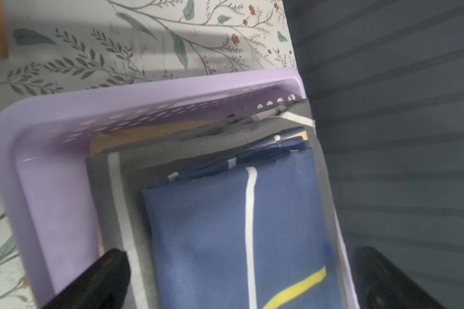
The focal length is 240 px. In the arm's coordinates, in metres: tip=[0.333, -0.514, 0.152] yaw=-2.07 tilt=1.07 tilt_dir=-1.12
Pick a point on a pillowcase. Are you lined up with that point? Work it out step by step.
Pillowcase: at (211, 225)
Spot straight below the gripper: (176, 247)
Error right in the picture ≈ 0.021 m
Error up in the picture ≈ 0.010 m
Picture right, in the arm's axes = (cos(yaw), sin(yaw)) = (cos(-2.07), sin(-2.07)) = (-0.479, -0.878)
Picture up, in the arm's axes = (-sin(yaw), cos(yaw)) = (0.878, -0.479)
Move = error right · picture right + error up · picture up = 0.021 · (-0.479, -0.878) + 0.010 · (0.878, -0.479) = (-0.001, -0.023) m
Goal = tip + move = (0.333, -0.514) + (-0.001, -0.023) = (0.332, -0.537) m
Length of the move = √((-0.001)² + (-0.023)²) = 0.023 m
Lined up (within 0.02 m)? 0.023 ≥ 0.02, so no
